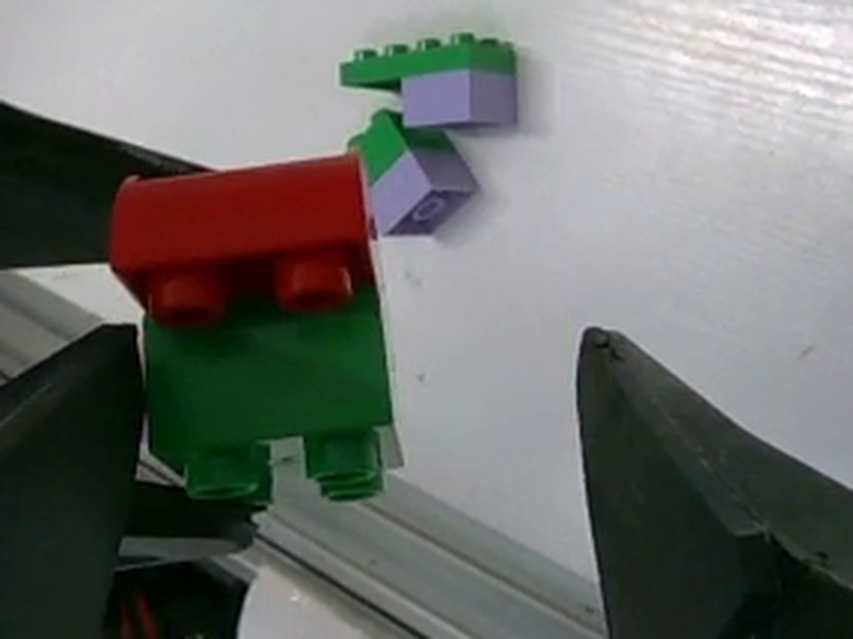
**Question:** If you measured straight from the red lego at (212, 239) to the green brick at (438, 54) with a ruler, what would you get?
**Answer:** approximately 30.3 cm

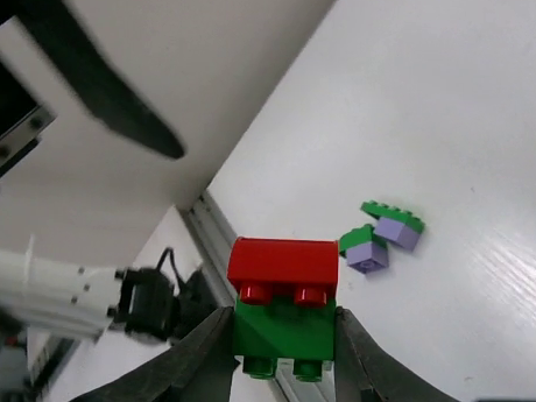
**Question:** If you measured straight from the green brick at (359, 235) to the green lego at (378, 210) with a ruler, what would you get?
**Answer:** approximately 3.3 cm

